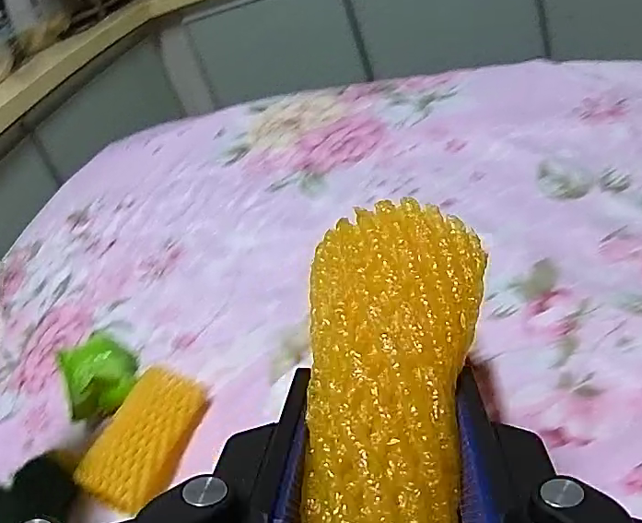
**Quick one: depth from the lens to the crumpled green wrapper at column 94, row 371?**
About 30.4 cm from the camera.

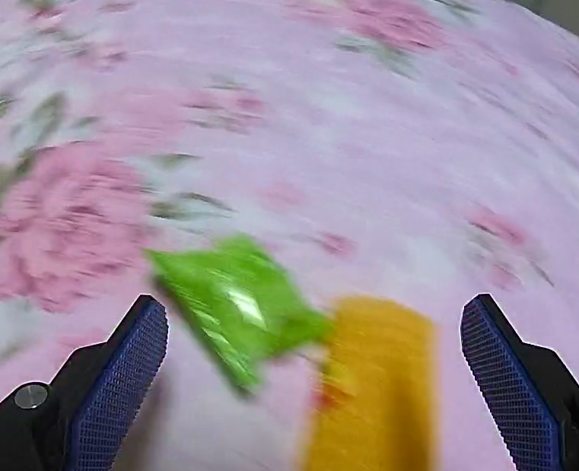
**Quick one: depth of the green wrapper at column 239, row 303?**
About 16.2 cm from the camera.

